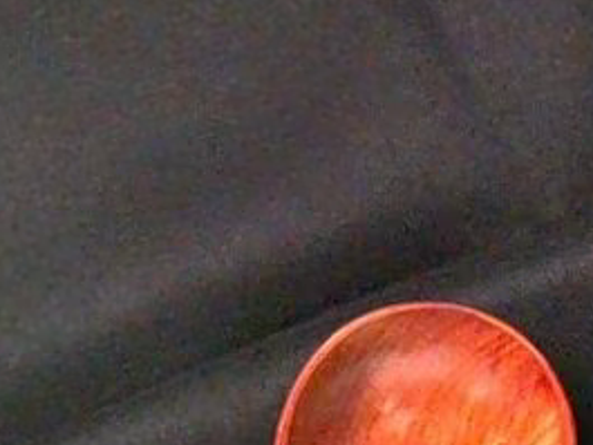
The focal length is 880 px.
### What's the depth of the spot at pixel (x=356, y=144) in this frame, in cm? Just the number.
23.5

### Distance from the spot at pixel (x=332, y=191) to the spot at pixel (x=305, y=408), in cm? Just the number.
6.3

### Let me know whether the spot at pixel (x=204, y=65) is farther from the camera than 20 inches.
No

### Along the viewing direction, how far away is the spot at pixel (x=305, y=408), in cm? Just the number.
19.1

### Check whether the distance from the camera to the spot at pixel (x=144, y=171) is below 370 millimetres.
Yes

